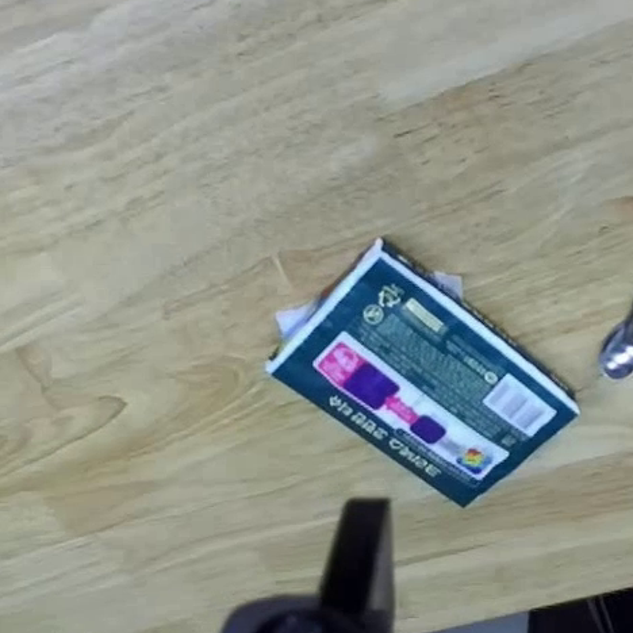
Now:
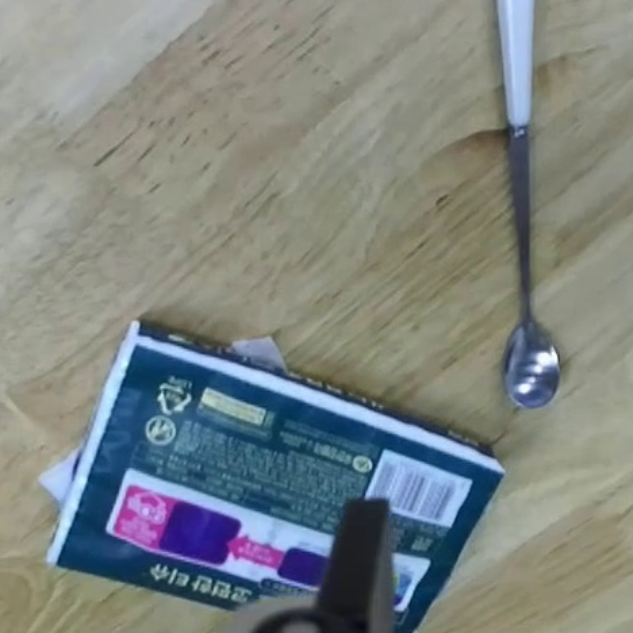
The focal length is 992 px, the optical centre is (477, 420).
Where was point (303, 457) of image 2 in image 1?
[455, 361]
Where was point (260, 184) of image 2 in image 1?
[492, 181]
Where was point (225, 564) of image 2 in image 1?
[378, 411]
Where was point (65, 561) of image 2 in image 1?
[278, 374]
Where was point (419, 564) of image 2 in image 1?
[501, 453]
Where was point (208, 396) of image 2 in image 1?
[411, 303]
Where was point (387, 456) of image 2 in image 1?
[508, 378]
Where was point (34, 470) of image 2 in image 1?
[274, 307]
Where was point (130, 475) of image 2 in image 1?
[343, 335]
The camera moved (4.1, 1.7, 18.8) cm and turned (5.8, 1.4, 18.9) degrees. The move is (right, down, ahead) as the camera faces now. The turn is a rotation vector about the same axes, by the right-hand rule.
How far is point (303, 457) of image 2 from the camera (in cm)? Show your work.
In image 1: (455, 361)
Lens distortion: small
Corrected for the turn = (455, 361) rotated by (-5.8, -1.4, -18.9) degrees = (430, 474)
Parallax in x = 430 - 303 = 127 px
Pixels from centre = 430 - 477 = -47 px
Depth = (focal length * move right - pixels from centre * move ahead) / parallax = (992 * 4.1 - (-47) * 18.8) / 127 = (4067.2 - (-883.6)) / 127 = 4950.8 / 127 = 39.0 cm
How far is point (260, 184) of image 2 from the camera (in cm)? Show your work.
In image 1: (492, 181)
Lens distortion: small
Corrected for the turn = (492, 181) rotated by (-5.8, -1.4, -18.9) degrees = (408, 295)
Parallax in x = 408 - 260 = 148 px
Pixels from centre = 408 - 477 = -69 px
Depth = (focal length * move right - pixels from centre * move ahead) / parallax = (992 * 4.1 - (-69) * 18.8) / 148 = (4067.2 - (-1297.2)) / 148 = 5364.4 / 148 = 36.2 cm
